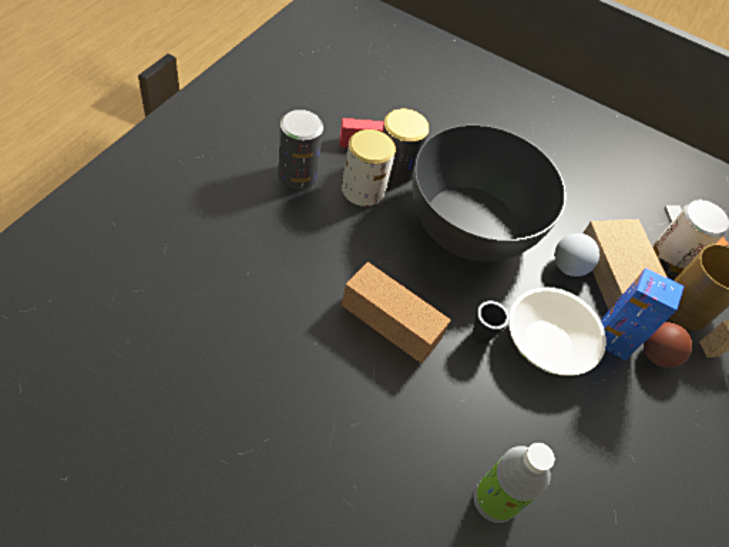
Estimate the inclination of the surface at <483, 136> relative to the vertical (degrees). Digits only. 5
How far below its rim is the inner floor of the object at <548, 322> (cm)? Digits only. 4
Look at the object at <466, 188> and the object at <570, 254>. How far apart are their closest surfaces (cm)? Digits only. 3
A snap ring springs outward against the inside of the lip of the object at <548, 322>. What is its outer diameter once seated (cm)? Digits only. 14
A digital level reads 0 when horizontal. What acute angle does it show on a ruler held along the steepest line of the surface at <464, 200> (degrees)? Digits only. 0
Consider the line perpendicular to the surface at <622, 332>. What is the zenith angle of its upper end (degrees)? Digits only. 90
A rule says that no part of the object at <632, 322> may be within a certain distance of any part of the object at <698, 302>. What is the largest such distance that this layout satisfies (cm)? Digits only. 8
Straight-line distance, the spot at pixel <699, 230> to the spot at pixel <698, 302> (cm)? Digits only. 12
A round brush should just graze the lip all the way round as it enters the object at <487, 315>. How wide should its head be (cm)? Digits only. 4
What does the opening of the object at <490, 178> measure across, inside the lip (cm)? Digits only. 24
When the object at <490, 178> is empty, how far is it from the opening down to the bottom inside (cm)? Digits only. 11
